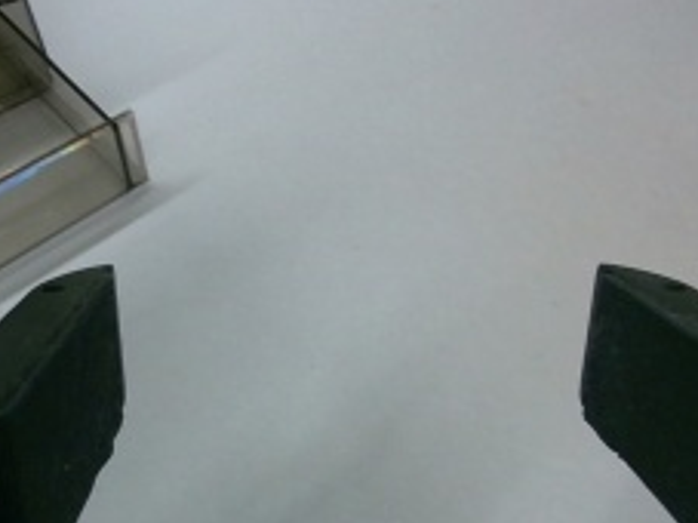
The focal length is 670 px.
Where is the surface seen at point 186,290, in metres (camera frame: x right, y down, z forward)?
(-0.048, 0.009, 0.193)

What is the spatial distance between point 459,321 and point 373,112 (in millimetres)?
90

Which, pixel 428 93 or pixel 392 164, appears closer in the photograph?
pixel 392 164

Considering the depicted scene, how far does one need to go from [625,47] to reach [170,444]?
23.5 centimetres

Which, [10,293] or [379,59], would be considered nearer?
[10,293]

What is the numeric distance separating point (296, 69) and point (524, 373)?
5.64 inches

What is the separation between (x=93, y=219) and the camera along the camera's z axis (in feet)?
0.671

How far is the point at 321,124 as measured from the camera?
23.9cm

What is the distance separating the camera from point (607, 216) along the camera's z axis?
0.732 feet

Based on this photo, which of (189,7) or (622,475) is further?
(189,7)

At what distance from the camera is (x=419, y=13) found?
11.21 inches

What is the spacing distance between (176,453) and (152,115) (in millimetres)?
126

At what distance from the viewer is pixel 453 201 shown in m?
0.222

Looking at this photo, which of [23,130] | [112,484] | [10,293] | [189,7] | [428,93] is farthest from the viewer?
[189,7]

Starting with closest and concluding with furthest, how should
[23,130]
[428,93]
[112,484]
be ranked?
[112,484]
[23,130]
[428,93]

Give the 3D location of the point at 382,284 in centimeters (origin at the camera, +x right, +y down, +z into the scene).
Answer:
(1.0, 0.7, 20.0)

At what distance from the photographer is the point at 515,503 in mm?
166

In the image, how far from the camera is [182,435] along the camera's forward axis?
168 millimetres

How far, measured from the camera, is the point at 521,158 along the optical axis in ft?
0.775

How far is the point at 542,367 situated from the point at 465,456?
3.5 cm

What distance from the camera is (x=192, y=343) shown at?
0.602 ft

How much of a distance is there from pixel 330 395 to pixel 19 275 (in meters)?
0.099

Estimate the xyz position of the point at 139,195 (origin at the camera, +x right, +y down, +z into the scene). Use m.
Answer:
(-0.068, -0.022, 0.213)
